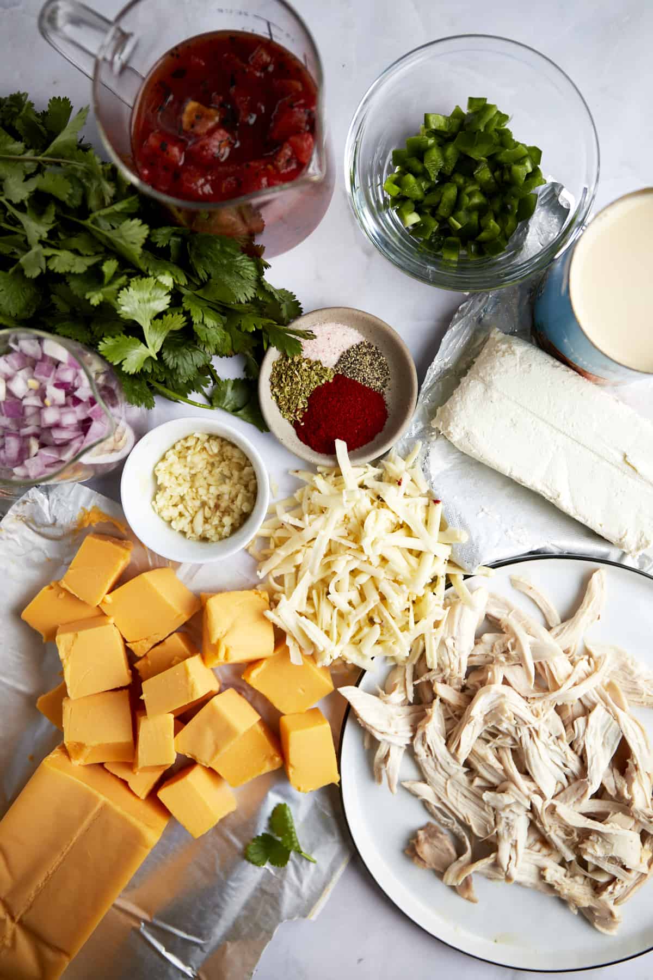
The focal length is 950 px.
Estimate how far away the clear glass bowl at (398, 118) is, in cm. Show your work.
Edge pixels: (472, 35), (472, 293)
Real span ≈ 12.2 cm
Apparent span = 293 - 35 = 258 px
Depth = focal length · real span / apparent span = 950 · 12.2 / 258 = 44.9 cm
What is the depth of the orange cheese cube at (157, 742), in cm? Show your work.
Edge pixels: (164, 714), (164, 770)
Real span ≈ 2.7 cm
Apparent span = 770 - 714 = 56 px
Depth = focal length · real span / apparent span = 950 · 2.7 / 56 = 45.8 cm
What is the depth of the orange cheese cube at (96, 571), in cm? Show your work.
Edge pixels: (115, 538), (79, 600)
Real span ≈ 3.5 cm
Apparent span = √((115 - 79)² + (600 - 538)²) = 72 px
Depth = focal length · real span / apparent span = 950 · 3.5 / 72 = 46.2 cm
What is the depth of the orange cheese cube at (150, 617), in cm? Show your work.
Edge pixels: (126, 645), (195, 595)
Real span ≈ 4.1 cm
Apparent span = √((195 - 126)² + (645 - 595)²) = 85 px
Depth = focal length · real span / apparent span = 950 · 4.1 / 85 = 45.8 cm
